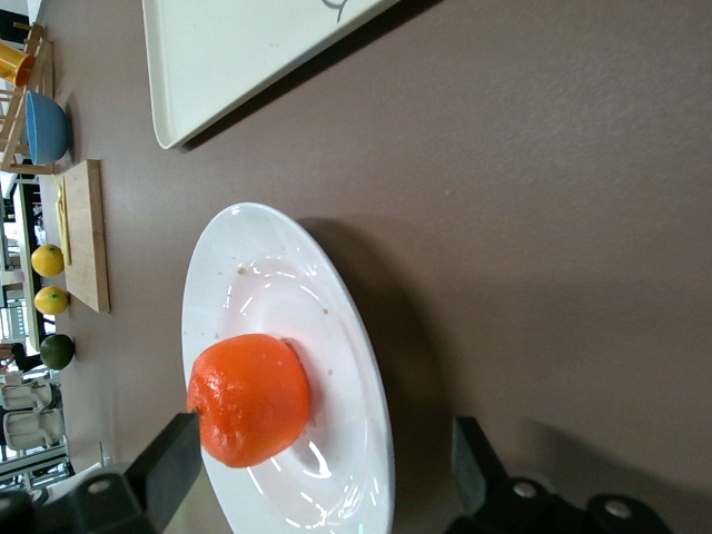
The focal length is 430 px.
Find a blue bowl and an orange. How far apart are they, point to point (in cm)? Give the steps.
Blue bowl: at (48, 122), depth ≈ 77.7 cm
Orange: at (248, 388), depth ≈ 22.9 cm
Gap in the image plane ≈ 60.5 cm
Depth gap = 77.7 - 22.9 = 54.8 cm
Total distance = √(gap in the image plane² + depth gap²) = √(60.5² + 54.8²) = 81.6 cm
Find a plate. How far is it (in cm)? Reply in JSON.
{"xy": [260, 277], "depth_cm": 27.7}
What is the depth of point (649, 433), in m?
0.131
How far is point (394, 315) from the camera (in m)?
0.208
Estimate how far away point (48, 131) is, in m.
0.778
